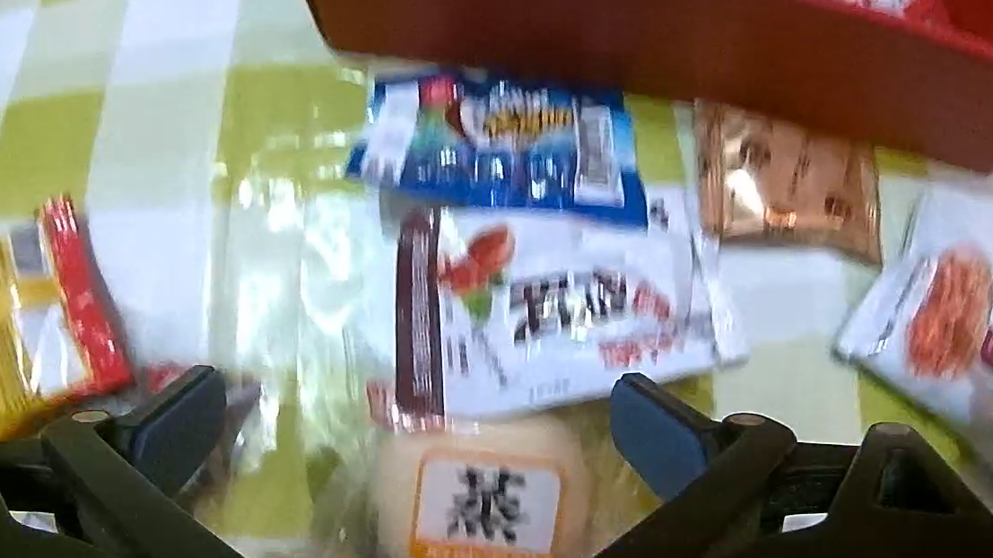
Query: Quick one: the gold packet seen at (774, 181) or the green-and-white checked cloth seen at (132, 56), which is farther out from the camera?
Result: green-and-white checked cloth
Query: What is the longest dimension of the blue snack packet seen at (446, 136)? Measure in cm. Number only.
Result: 8.9
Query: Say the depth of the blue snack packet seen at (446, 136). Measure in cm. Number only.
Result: 20.9
